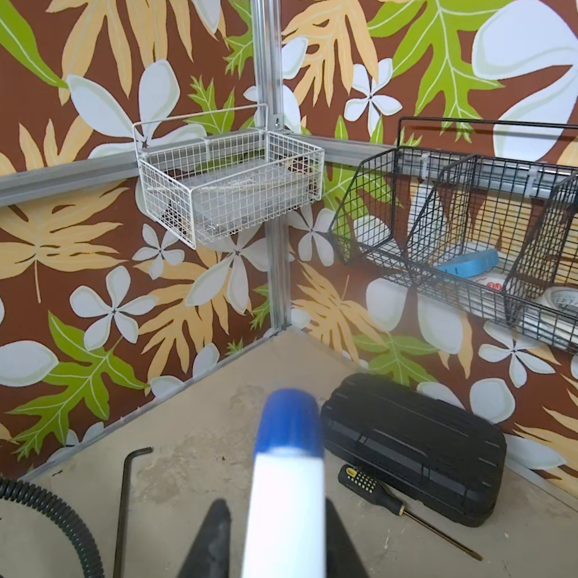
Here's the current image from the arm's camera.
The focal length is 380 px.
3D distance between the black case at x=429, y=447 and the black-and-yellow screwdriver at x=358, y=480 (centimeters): 10.7
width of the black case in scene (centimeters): 14.4
